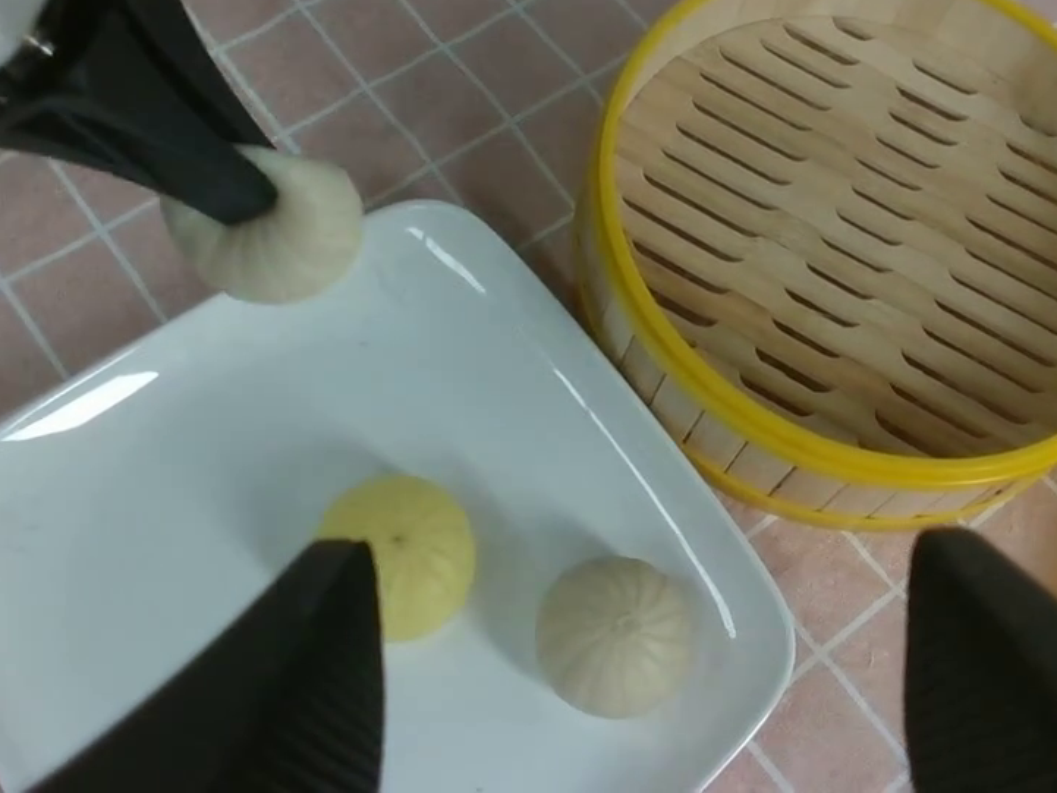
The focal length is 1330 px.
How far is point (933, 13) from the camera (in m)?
0.560
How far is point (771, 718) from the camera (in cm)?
46.9
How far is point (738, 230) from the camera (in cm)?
52.9
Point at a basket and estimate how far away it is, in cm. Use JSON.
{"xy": [881, 230], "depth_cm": 53.6}
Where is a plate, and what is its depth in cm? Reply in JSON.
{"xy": [112, 519], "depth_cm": 46.7}
